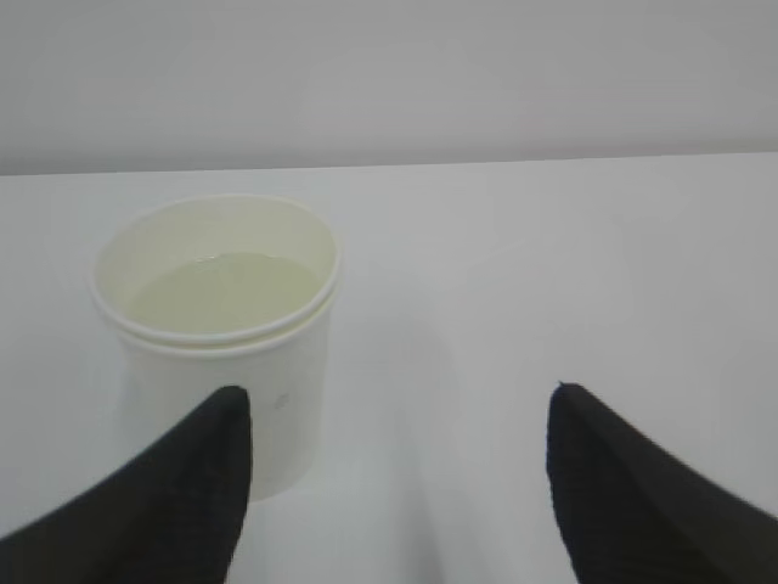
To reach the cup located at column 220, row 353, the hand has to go left.
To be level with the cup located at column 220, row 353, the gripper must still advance 37 mm.
